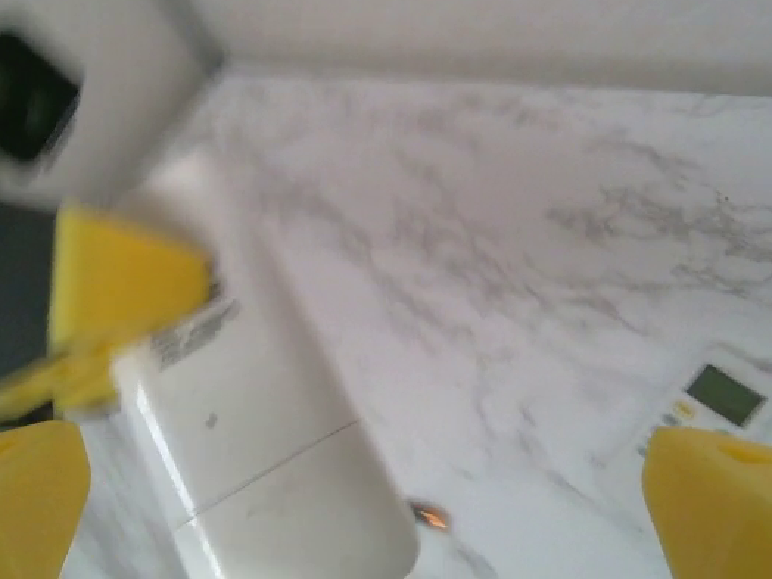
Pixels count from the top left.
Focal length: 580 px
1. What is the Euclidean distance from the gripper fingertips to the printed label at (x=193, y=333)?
Around 2.9 inches
